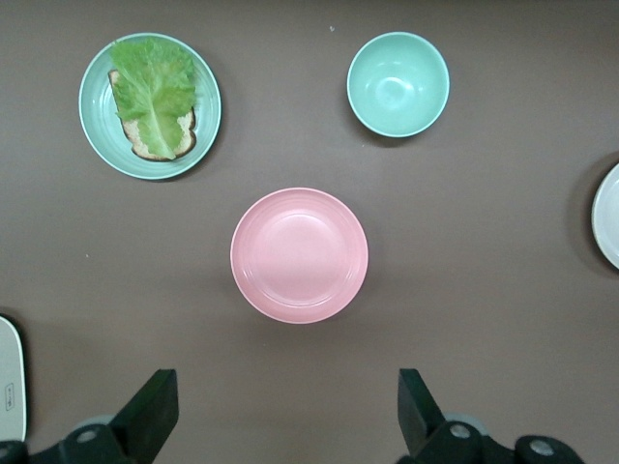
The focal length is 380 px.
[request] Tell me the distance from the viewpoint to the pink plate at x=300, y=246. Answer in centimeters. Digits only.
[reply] 56.0
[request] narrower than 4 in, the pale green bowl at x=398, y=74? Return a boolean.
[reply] false
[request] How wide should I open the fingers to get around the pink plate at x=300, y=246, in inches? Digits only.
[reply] 7.7
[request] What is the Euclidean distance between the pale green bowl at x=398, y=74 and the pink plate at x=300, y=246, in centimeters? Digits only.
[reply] 28.1
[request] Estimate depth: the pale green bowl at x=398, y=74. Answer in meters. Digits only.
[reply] 0.525
